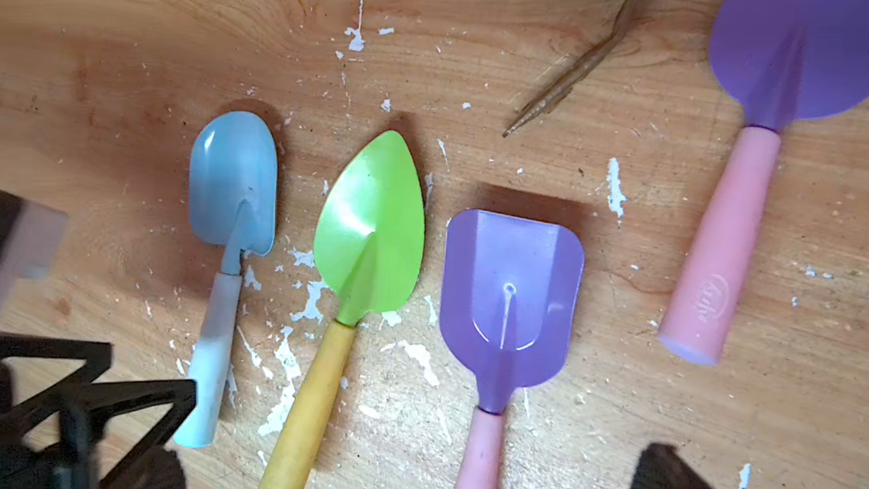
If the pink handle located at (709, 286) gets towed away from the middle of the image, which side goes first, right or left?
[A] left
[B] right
B
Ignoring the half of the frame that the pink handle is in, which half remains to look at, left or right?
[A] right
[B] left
B
